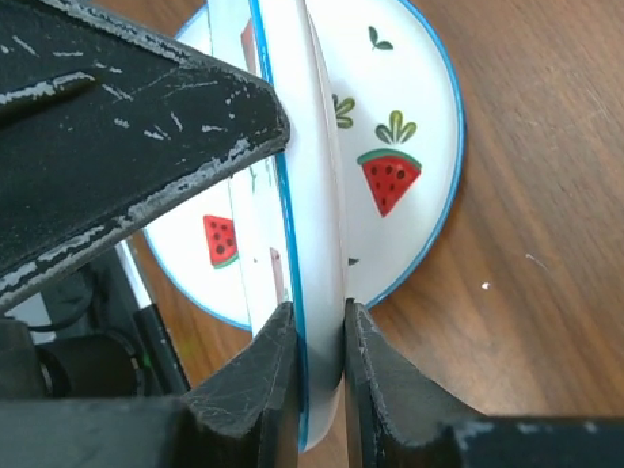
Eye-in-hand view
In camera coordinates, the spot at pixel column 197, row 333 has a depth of 34 centimetres.
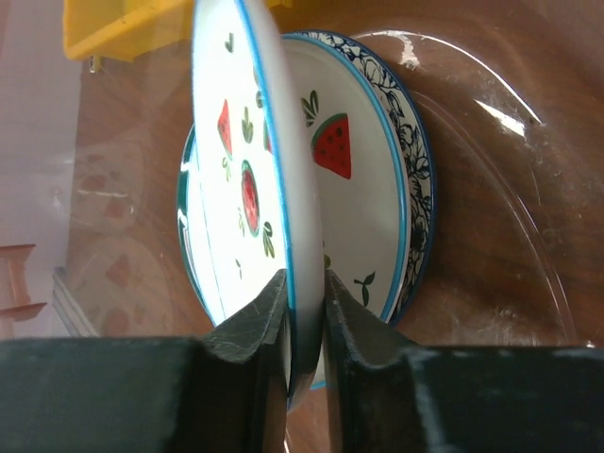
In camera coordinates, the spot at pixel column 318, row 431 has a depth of 27 centimetres.
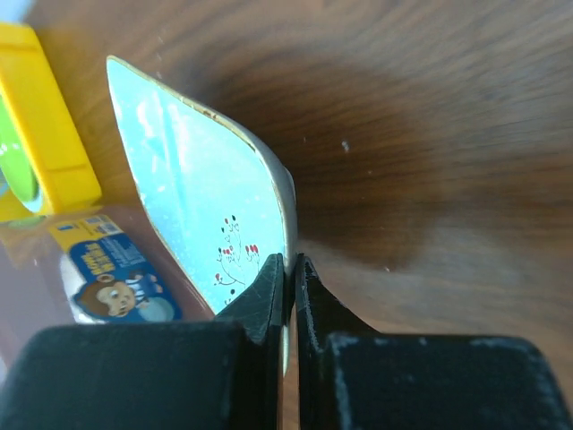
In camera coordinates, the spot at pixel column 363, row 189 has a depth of 20 centimetres.
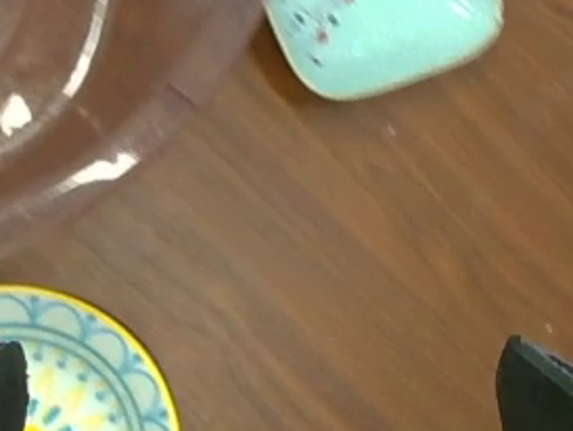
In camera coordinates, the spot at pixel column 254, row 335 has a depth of 42 centimetres.
